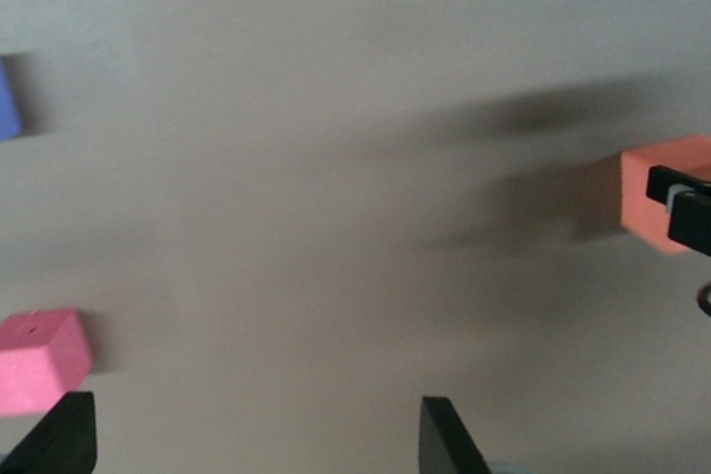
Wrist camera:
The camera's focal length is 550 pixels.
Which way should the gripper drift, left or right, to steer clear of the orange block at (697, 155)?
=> left
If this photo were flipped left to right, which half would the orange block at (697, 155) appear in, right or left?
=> left
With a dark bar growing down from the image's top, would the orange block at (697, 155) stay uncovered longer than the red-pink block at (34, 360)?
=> no
